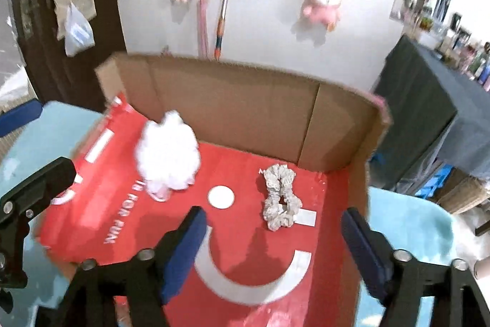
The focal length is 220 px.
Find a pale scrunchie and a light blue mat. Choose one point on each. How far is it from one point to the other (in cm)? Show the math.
Pale scrunchie: at (280, 197), depth ≈ 26.3 cm
Light blue mat: at (413, 221), depth ≈ 26.9 cm
Difference across the image ≈ 20.8 cm
Depth difference = 26.9 − 26.3 = 0.6 cm
Straight-line distance = √(difference across the image² + depth difference²) = √(20.8² + 0.6²) = 20.8 cm
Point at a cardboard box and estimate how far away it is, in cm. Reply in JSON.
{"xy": [239, 103], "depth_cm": 25.0}
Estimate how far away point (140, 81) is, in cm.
25.4
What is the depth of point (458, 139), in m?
0.483
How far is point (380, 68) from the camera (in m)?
1.049
